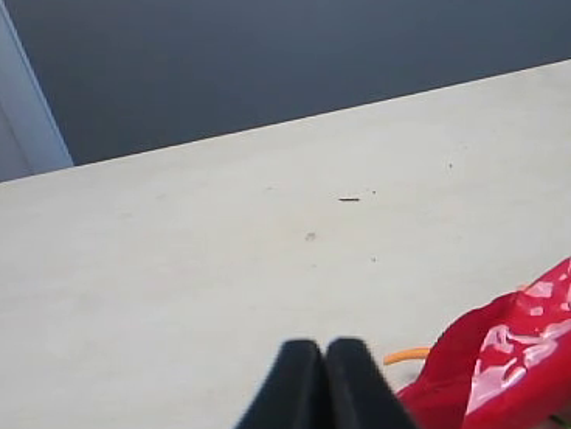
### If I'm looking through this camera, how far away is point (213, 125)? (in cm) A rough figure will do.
Somewhere near 110 centimeters.

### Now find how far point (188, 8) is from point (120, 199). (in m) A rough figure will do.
Looks like 0.43 meters.

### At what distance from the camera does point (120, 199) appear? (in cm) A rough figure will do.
66 centimeters from the camera.

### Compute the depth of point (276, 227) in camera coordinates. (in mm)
561 millimeters or so.

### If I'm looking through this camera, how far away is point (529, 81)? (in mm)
It's roughly 681 millimeters from the lens.

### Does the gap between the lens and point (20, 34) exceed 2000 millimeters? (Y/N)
N

